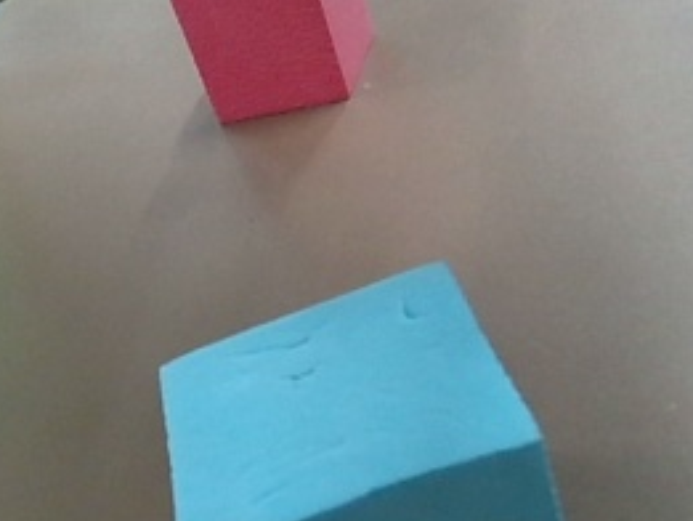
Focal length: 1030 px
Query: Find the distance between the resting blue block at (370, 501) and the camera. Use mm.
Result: 168
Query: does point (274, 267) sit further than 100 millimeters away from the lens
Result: yep
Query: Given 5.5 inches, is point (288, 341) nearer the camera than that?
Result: nope
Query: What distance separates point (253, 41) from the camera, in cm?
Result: 41.9
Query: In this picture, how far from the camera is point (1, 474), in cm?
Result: 29.5
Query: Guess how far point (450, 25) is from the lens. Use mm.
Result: 458
